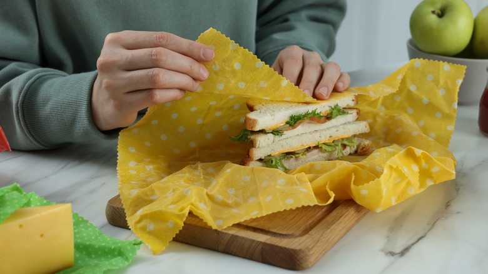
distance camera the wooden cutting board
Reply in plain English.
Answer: The distance between the lens and the wooden cutting board is 0.709 metres.
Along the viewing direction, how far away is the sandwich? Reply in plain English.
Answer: The distance between the lens and the sandwich is 0.849 metres.
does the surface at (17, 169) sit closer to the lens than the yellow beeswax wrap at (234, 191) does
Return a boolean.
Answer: False
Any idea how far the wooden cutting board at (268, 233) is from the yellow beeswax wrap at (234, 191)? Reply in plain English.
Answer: A straight line from the wooden cutting board at (268, 233) to the yellow beeswax wrap at (234, 191) would be 0.063 metres long.
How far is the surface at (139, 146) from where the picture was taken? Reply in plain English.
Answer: The surface at (139, 146) appears at a camera distance of 0.846 metres.
